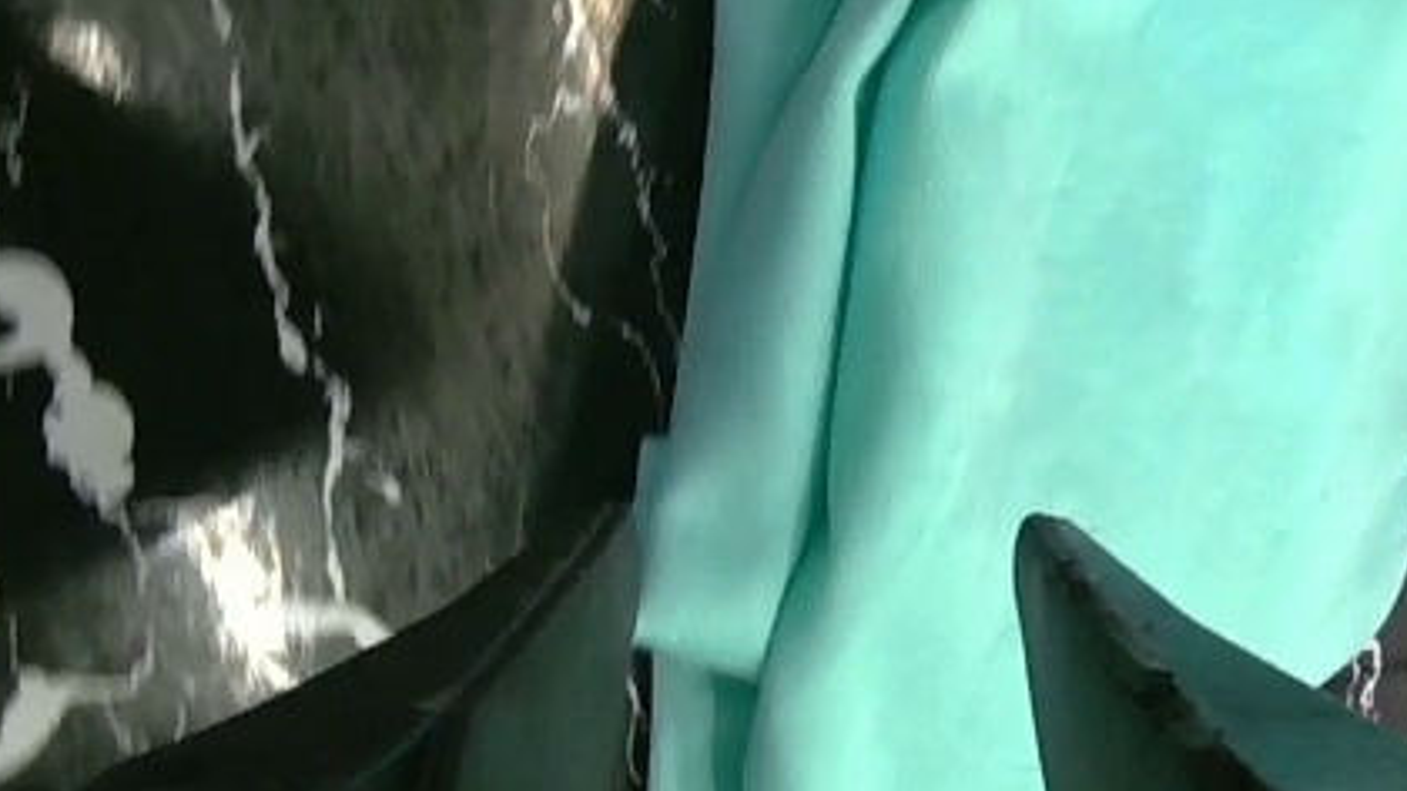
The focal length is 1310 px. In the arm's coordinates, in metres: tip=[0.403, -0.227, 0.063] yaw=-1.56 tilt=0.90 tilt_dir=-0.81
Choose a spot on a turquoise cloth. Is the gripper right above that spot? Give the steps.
Turquoise cloth: pixel (1154, 58)
Spot straight below the gripper: (671, 476)
Gap right in the image ≈ 0.081 m
Gap up in the image ≈ 0.052 m
Image right, in the arm's axes = (cos(yaw), sin(yaw)) = (cos(-1.56), sin(-1.56)) = (0.011, -1.000)
Image up, in the arm's axes = (-sin(yaw), cos(yaw)) = (1.000, 0.011)
Move = gap right * image right + gap up * image up = 0.081 * (0.011, -1.000) + 0.052 * (1.000, 0.011) = (0.053, -0.080) m
Goal = tip + move = (0.403, -0.227) + (0.053, -0.080) = (0.456, -0.307) m
Distance to move = sqrt(0.053^2 + (-0.080)^2) = 0.096 m
Lined up (within 0.02 m)? 0.096 >= 0.02, so no
